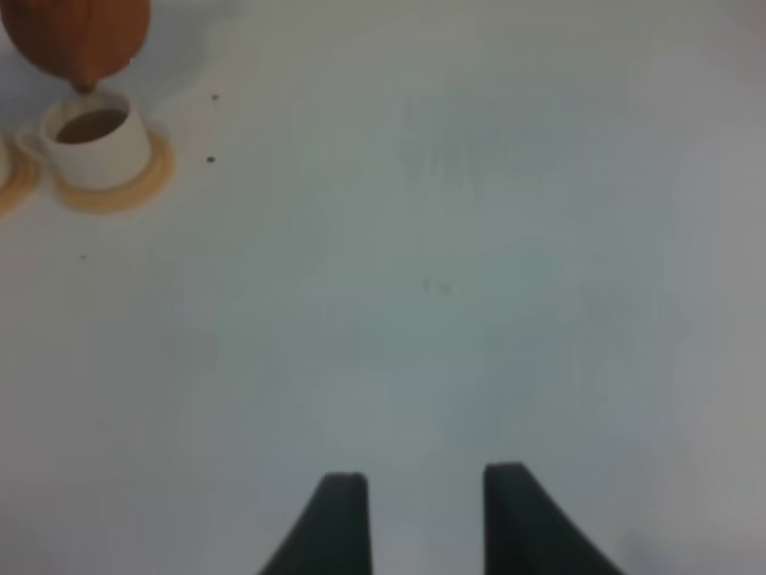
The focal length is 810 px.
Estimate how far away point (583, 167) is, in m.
0.461
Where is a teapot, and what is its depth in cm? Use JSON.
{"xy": [72, 18], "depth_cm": 41.2}
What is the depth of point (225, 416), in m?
0.377
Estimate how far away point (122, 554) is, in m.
0.112
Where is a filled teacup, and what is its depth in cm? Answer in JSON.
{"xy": [94, 137], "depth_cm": 46.7}
